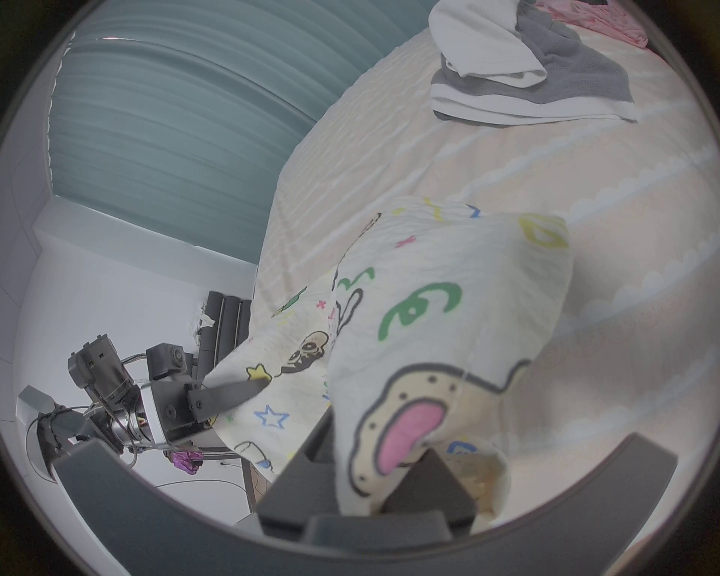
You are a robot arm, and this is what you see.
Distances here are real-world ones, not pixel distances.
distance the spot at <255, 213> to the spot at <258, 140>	69.1 centimetres.
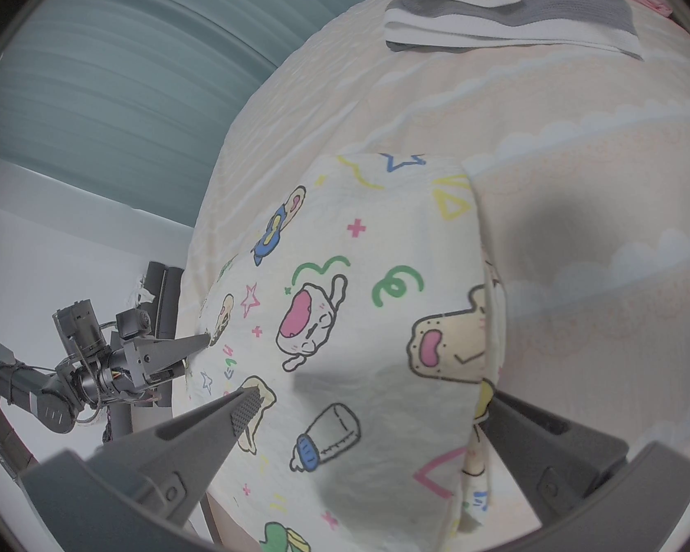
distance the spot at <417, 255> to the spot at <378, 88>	21.0 centimetres.
